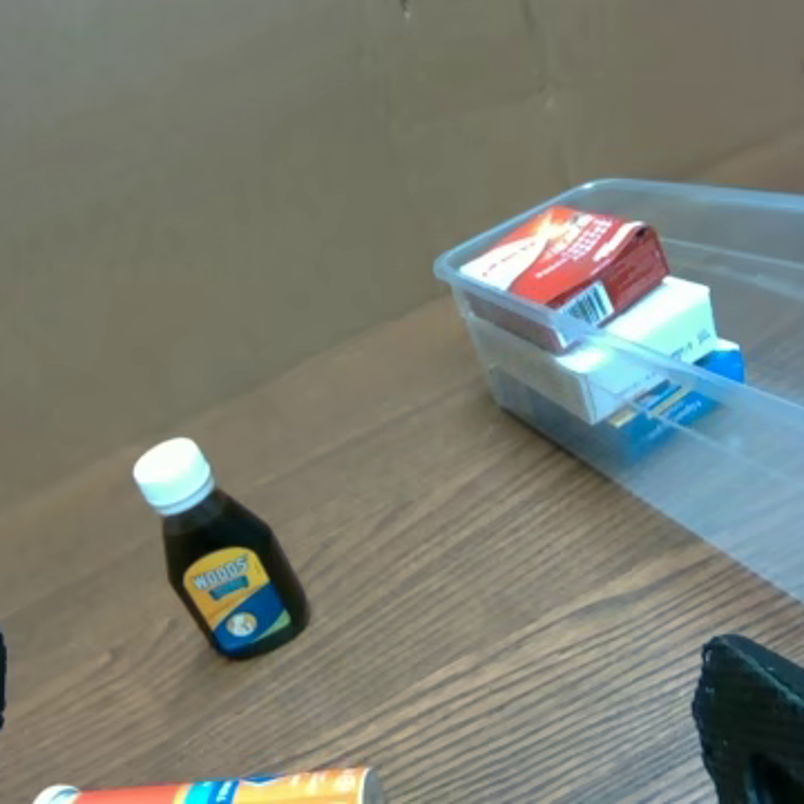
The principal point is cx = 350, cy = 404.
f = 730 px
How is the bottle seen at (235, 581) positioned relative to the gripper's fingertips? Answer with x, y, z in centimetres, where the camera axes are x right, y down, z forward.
(-5.0, 4.6, 23.1)
